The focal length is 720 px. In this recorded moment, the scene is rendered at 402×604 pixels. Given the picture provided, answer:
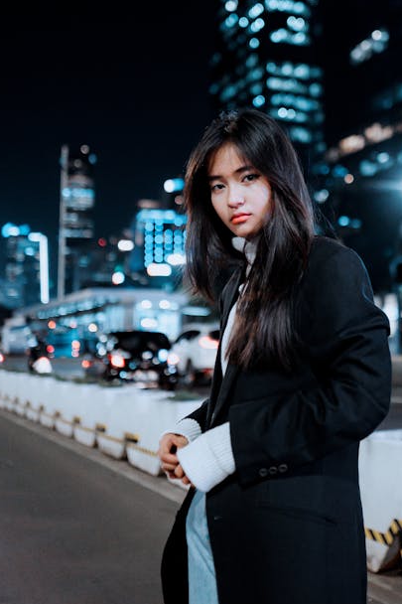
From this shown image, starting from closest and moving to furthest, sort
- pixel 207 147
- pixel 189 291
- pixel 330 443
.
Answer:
pixel 330 443 < pixel 207 147 < pixel 189 291

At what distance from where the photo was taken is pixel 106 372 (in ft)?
67.5

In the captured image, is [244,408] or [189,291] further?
[189,291]

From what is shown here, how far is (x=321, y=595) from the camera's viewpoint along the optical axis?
165 centimetres

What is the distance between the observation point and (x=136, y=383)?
725 inches

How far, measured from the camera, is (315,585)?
1639 millimetres

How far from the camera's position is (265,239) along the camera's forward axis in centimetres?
183

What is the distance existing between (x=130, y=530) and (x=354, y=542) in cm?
507

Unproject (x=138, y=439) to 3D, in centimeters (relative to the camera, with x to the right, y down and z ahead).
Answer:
(-79, 176, 982)

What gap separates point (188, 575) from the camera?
6.67 ft

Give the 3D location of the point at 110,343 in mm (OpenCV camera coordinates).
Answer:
(-2805, 1238, 23356)

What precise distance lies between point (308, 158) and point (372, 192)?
74.7 metres

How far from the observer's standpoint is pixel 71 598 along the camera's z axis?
4.87 metres

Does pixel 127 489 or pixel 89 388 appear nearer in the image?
pixel 127 489

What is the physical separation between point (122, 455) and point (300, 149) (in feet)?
29.6

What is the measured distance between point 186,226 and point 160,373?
56.6 ft

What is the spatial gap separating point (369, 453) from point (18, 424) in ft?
39.7

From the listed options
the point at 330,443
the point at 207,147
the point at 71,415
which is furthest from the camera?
the point at 71,415

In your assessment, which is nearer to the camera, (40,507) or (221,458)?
(221,458)

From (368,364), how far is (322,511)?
34 centimetres

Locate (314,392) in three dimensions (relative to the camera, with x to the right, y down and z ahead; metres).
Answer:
(0.26, 0.20, 1.66)

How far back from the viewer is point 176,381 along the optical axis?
19487 mm

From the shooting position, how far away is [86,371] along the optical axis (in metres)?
27.2
